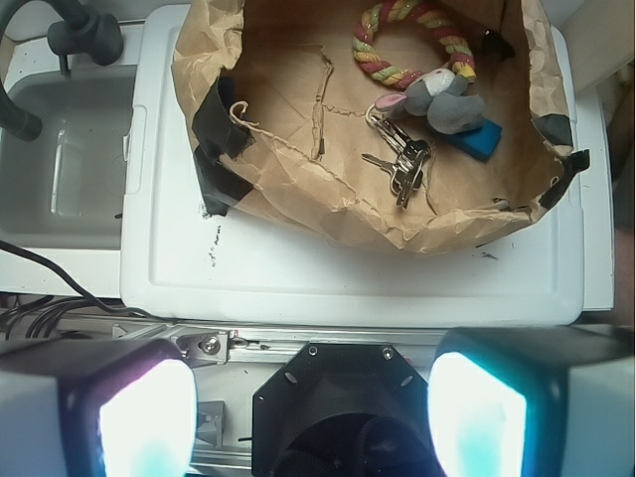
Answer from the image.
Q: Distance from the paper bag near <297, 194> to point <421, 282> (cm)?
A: 16.1 cm
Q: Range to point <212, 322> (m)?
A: 0.286 m
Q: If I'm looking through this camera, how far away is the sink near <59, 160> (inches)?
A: 14.5 in
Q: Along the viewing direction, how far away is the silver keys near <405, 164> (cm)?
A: 28.6 cm
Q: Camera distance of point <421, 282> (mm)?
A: 282 mm
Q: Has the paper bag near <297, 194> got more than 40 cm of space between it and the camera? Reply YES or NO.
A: NO
